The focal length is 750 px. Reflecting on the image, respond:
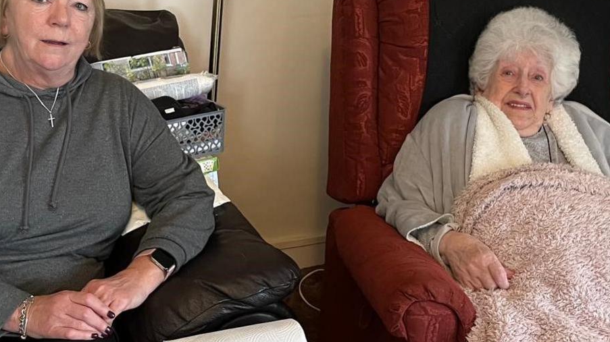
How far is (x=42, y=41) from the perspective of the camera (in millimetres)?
1431

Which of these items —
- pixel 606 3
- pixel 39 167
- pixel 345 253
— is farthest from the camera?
pixel 606 3

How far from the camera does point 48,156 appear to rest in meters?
1.47

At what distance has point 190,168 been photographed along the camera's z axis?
5.38 feet

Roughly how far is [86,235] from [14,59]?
38 centimetres

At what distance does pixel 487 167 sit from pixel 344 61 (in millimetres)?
471

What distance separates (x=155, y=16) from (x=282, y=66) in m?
0.55

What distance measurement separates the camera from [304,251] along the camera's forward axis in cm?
273

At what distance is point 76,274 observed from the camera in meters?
1.51

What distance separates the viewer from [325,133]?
2.59m

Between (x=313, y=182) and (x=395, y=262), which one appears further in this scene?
(x=313, y=182)

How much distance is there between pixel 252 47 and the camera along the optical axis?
2357mm

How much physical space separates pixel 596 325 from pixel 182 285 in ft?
2.72

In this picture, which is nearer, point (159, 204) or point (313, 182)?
point (159, 204)

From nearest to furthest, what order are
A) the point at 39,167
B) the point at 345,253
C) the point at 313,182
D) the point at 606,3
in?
the point at 39,167 → the point at 345,253 → the point at 606,3 → the point at 313,182

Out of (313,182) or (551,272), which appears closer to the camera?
(551,272)

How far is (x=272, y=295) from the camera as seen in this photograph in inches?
56.7

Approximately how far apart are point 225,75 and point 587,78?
1.07m

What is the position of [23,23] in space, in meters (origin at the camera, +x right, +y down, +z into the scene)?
(-0.54, -0.28, 1.43)

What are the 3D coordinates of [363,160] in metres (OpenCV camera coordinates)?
(0.16, -0.03, 2.02)

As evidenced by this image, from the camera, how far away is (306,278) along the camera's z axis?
2694 mm

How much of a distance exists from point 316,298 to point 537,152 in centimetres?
92

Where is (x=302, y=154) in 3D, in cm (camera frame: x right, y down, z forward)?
(-1, -6, 259)
